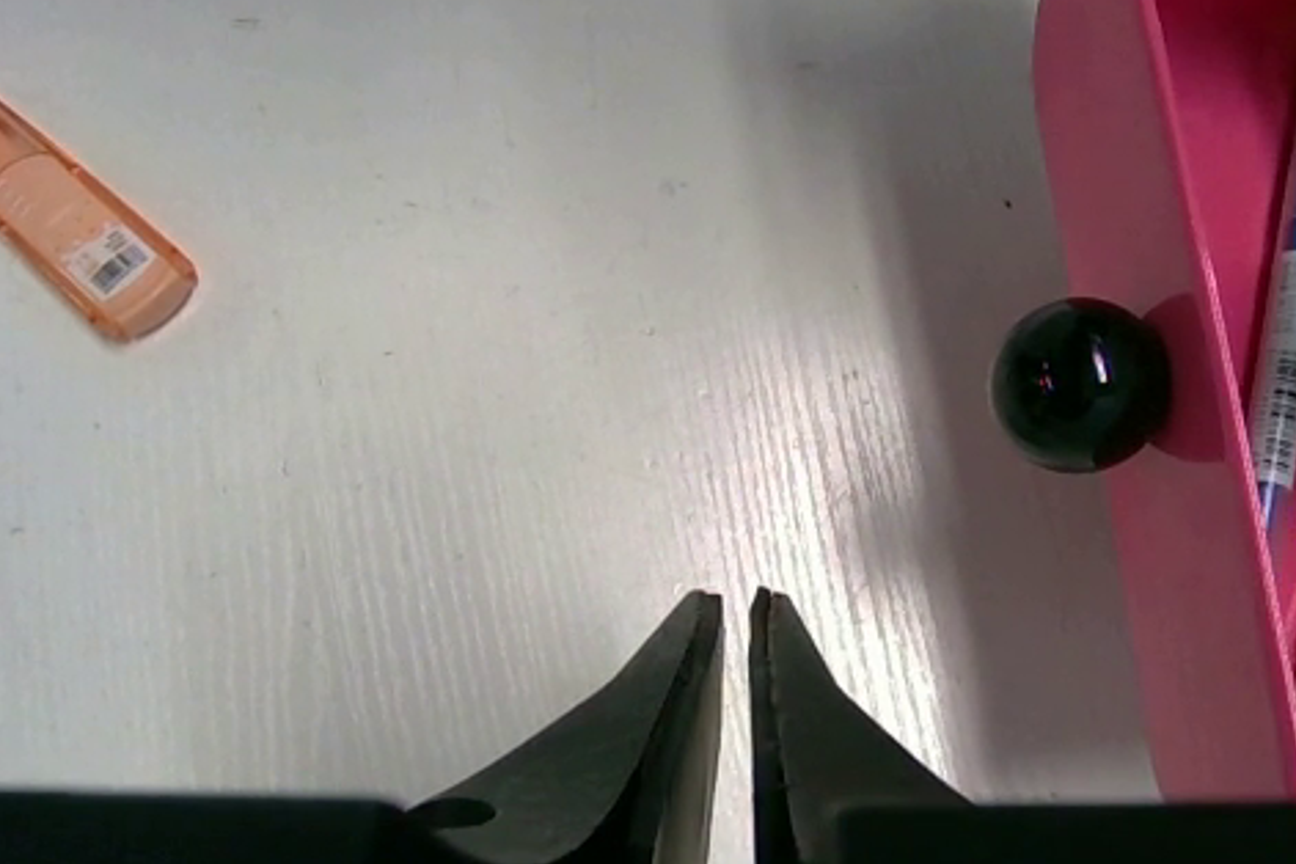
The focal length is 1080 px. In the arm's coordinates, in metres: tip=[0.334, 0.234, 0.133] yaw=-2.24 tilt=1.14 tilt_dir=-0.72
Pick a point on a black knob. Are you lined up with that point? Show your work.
Black knob: pixel (1085, 375)
Where the gripper would land if it went straight down: (698, 684)
Offset right in the image ≈ 0.058 m
Offset up in the image ≈ 0.043 m
Image right, in the arm's axes = (cos(yaw), sin(yaw)) = (cos(-2.24), sin(-2.24)) = (-0.620, -0.784)
Image up, in the arm's axes = (-sin(yaw), cos(yaw)) = (0.784, -0.620)
Move = offset right * image right + offset up * image up = 0.058 * (-0.620, -0.784) + 0.043 * (0.784, -0.620) = (-0.002, -0.072) m
Goal = tip + move = (0.334, 0.234) + (-0.002, -0.072) = (0.332, 0.162) m
Distance to move = sqrt((-0.002)^2 + (-0.072)^2) = 0.072 m
Lined up (within 0.02 m)? 0.072 >= 0.02, so no
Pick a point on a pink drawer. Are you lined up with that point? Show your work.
Pink drawer: pixel (1181, 17)
Where the gripper would land if it went straight down: (698, 684)
Offset right in the image ≈ 0.089 m
Offset up in the image ≈ 0.126 m
Image right, in the arm's axes = (cos(yaw), sin(yaw)) = (cos(-2.24), sin(-2.24)) = (-0.620, -0.784)
Image up, in the arm's axes = (-sin(yaw), cos(yaw)) = (0.784, -0.620)
Move = offset right * image right + offset up * image up = 0.089 * (-0.620, -0.784) + 0.126 * (0.784, -0.620) = (0.044, -0.148) m
Goal = tip + move = (0.334, 0.234) + (0.044, -0.148) = (0.378, 0.086) m
Distance to move = sqrt(0.044^2 + (-0.148)^2) = 0.154 m
Lined up (within 0.02 m)? 0.154 >= 0.02, so no
